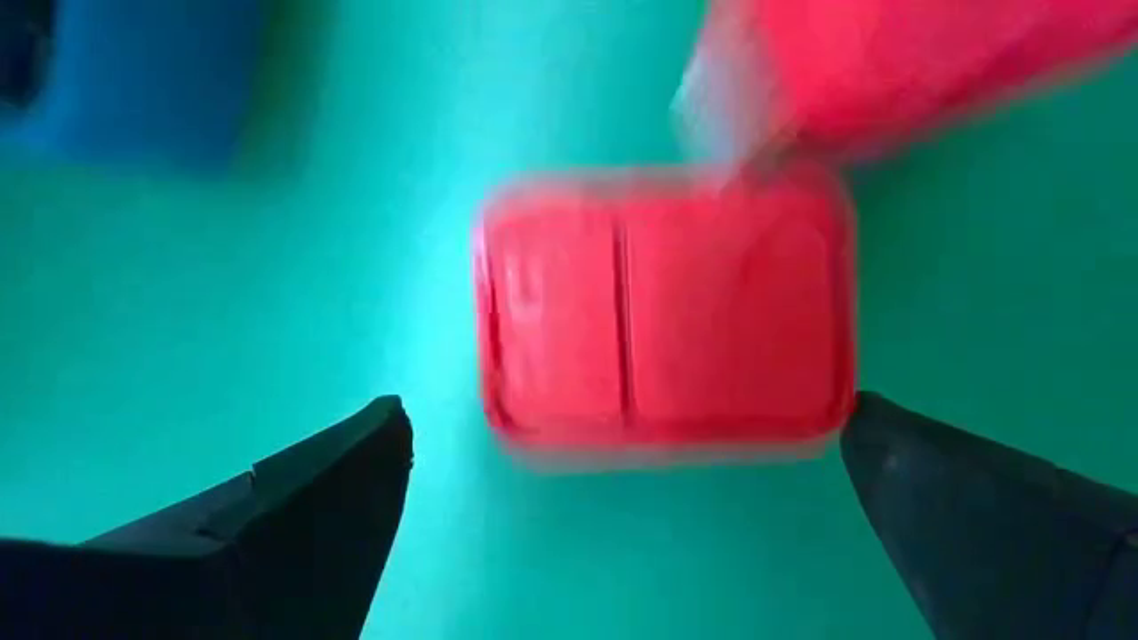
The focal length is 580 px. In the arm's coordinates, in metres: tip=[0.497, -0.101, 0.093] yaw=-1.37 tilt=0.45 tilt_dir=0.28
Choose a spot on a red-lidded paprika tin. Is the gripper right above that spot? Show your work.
Red-lidded paprika tin: pixel (665, 306)
Spot straight below the gripper: (627, 425)
Gap right in the image ≈ 0.006 m
Gap up in the image ≈ 0.020 m
Image right, in the arm's axes = (cos(yaw), sin(yaw)) = (cos(-1.37), sin(-1.37)) = (0.199, -0.980)
Image up, in the arm's axes = (-sin(yaw), cos(yaw)) = (0.980, 0.199)
Move = gap right × image right + gap up × image up = 0.006 × (0.199, -0.980) + 0.020 × (0.980, 0.199) = (0.021, -0.002) m
New position = tip + move = (0.497, -0.101) + (0.021, -0.002) = (0.518, -0.103) m
Distance to move = √(0.021² + (-0.002)²) = 0.021 m
Lined up (within 0.02 m)? 0.021 ≥ 0.02, so no
